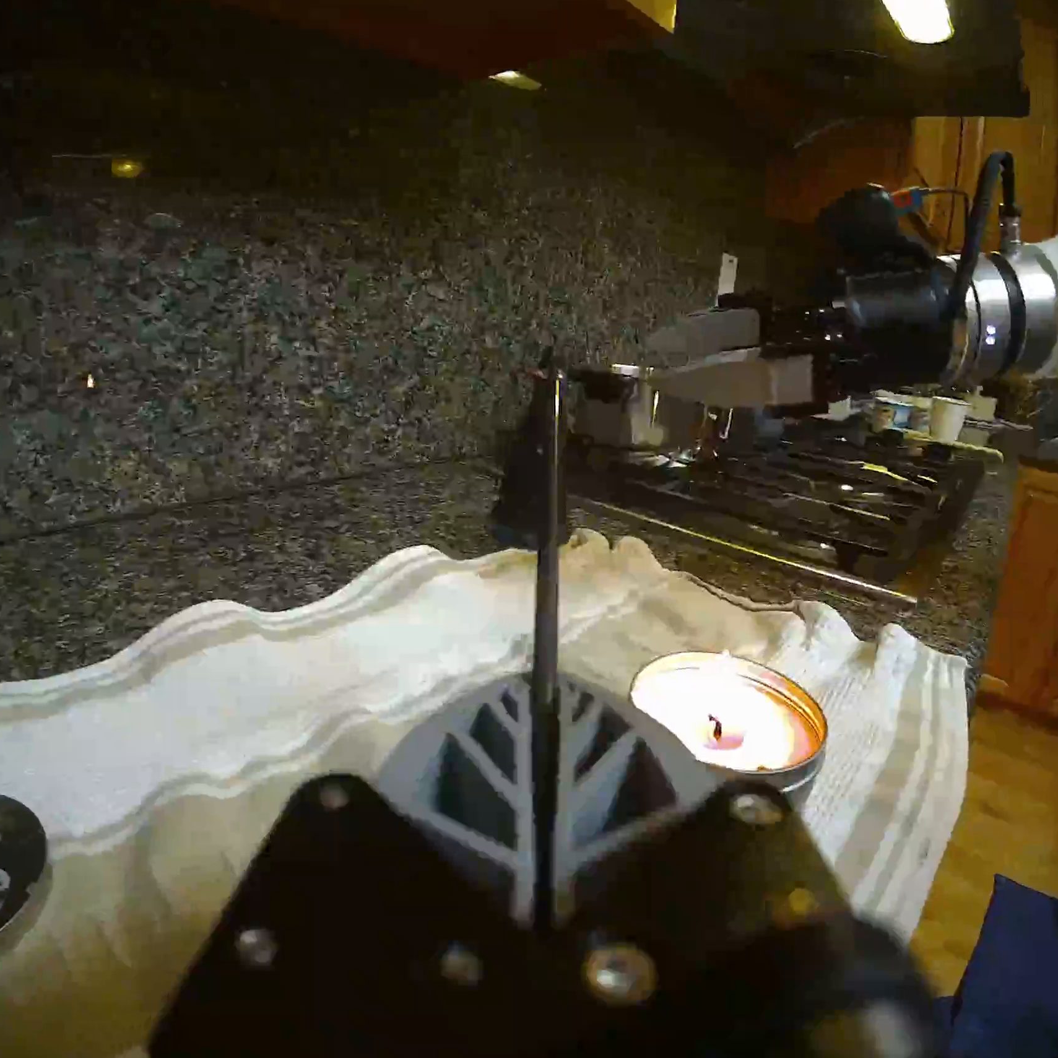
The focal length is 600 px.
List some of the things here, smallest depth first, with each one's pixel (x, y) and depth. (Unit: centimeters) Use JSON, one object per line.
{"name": "lit candle in tin", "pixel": [731, 713], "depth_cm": 24.6}
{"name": "black gas stove", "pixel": [849, 498], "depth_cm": 67.2}
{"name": "white cup", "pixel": [948, 415], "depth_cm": 125.6}

